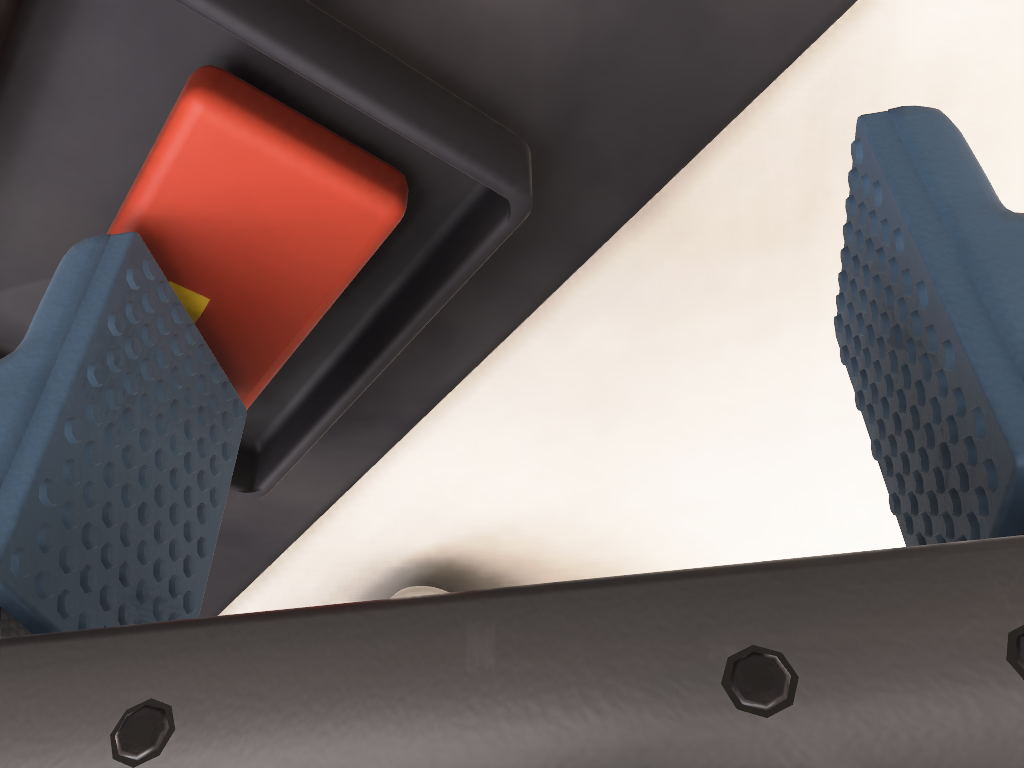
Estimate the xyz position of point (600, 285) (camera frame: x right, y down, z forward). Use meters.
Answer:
(0.017, -0.019, 0.179)

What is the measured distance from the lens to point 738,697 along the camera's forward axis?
0.060 meters

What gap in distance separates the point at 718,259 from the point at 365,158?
0.076 m

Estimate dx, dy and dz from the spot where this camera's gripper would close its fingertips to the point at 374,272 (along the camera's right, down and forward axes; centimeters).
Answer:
(-2.1, -0.4, 2.0)

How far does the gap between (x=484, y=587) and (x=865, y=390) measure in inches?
6.37

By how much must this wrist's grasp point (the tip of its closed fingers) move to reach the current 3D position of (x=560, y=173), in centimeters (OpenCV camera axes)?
(0.8, -1.9, 1.7)

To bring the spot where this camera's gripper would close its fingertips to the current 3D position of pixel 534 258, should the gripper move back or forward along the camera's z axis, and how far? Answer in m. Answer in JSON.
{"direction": "forward", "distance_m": 0.030}

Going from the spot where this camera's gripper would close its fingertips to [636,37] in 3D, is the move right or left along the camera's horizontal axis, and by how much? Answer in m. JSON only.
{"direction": "right", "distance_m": 0.018}

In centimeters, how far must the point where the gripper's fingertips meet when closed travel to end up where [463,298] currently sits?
3.8

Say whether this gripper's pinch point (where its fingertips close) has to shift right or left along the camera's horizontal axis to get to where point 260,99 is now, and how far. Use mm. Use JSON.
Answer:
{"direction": "left", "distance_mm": 31}

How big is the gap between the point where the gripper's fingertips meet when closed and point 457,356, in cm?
5.0

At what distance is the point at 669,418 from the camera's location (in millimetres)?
209

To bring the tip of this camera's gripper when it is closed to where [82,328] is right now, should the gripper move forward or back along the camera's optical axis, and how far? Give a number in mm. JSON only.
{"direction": "back", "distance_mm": 20}

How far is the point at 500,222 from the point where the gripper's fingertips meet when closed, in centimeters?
0.9

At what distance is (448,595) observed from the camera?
70mm

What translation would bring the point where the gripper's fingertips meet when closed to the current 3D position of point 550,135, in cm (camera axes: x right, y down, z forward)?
(0.7, -2.4, 1.2)

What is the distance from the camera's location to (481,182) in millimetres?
125

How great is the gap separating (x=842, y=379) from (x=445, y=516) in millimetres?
102

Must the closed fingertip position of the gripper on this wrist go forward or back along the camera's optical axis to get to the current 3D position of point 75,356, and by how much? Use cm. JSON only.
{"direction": "back", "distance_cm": 2.3}

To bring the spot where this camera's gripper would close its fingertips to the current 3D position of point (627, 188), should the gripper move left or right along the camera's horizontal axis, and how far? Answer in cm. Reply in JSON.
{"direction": "right", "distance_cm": 1.9}
